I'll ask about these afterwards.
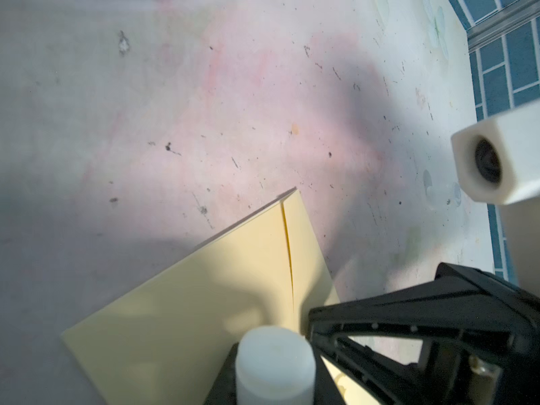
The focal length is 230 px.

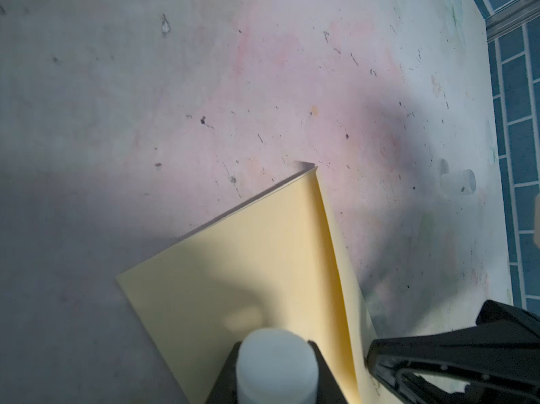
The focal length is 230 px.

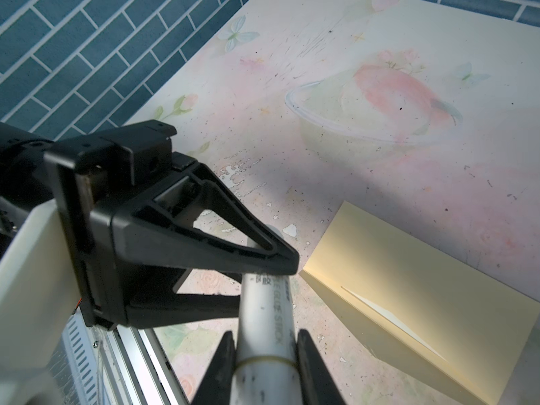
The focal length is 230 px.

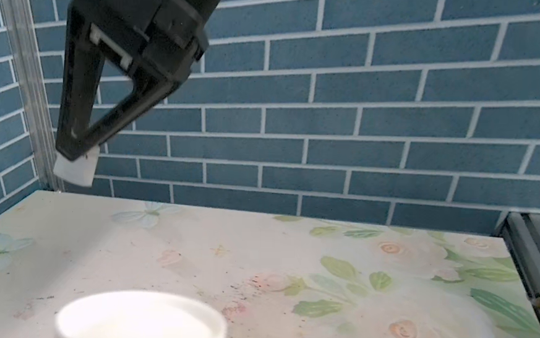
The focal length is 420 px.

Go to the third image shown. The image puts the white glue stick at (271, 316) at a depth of 9 centimetres.
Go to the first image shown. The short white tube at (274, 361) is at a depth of 6 centimetres.
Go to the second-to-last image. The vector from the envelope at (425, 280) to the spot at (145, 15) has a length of 72 centimetres.
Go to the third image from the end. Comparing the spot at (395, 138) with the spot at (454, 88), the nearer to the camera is the spot at (395, 138).
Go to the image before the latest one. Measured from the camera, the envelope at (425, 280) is 27 centimetres away.
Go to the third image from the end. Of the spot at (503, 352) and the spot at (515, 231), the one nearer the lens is the spot at (503, 352).
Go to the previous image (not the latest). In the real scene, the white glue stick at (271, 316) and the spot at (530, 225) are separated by 35 centimetres, point to point.
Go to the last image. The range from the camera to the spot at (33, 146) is 73 centimetres.
